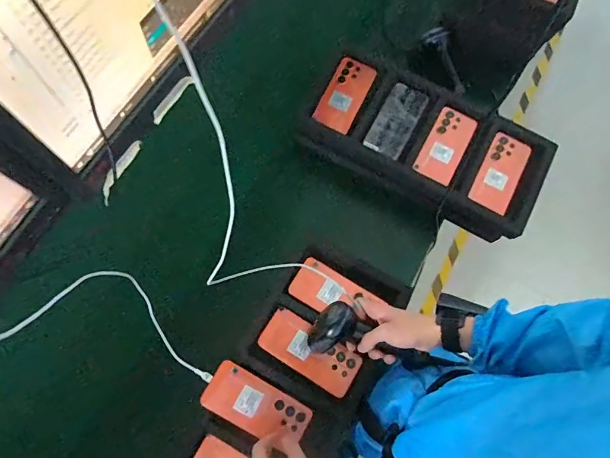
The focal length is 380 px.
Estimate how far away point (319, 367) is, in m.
0.643
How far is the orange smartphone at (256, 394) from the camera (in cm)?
61.8
